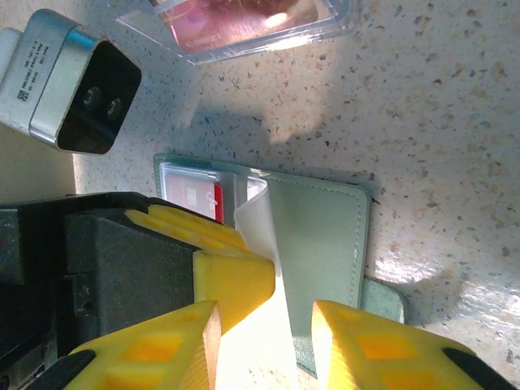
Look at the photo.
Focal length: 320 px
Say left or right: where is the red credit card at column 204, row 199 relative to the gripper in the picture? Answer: left
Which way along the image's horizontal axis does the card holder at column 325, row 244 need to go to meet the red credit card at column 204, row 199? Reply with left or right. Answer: left
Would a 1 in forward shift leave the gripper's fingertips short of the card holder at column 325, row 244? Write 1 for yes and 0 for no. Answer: 1
